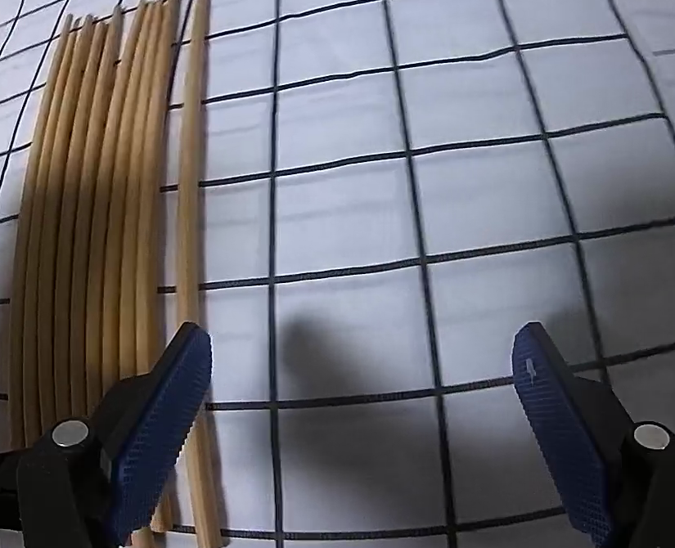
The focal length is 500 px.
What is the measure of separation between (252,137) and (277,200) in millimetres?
30

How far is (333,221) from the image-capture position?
0.159 metres

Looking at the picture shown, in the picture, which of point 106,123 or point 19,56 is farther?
point 19,56

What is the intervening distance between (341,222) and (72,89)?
154mm

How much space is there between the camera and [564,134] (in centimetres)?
15.1

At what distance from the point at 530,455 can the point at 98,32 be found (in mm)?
264

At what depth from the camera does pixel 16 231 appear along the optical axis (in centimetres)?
18.5

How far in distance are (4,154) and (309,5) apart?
0.165 metres

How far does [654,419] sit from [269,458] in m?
0.109

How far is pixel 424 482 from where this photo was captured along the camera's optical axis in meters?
0.126

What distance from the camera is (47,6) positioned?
0.246m

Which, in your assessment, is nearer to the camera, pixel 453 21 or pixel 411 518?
pixel 411 518

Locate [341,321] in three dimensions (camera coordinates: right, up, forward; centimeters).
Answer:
(0.1, -1.4, 14.7)

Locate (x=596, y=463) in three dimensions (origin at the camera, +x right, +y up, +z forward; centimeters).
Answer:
(4.1, -3.2, 7.0)

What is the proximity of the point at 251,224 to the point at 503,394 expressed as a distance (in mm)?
95

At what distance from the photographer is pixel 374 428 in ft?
0.440

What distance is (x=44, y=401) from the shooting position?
0.496 ft

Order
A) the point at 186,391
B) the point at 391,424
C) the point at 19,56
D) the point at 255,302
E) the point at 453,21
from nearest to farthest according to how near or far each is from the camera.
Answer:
the point at 186,391 → the point at 391,424 → the point at 255,302 → the point at 453,21 → the point at 19,56

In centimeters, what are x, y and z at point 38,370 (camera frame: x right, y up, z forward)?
(-10.8, -3.8, 15.8)

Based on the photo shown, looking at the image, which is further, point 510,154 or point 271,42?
point 271,42

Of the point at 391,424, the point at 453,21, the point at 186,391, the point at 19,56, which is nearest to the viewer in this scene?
the point at 186,391

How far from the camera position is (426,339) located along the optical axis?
0.459 ft

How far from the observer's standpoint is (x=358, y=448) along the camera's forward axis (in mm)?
133
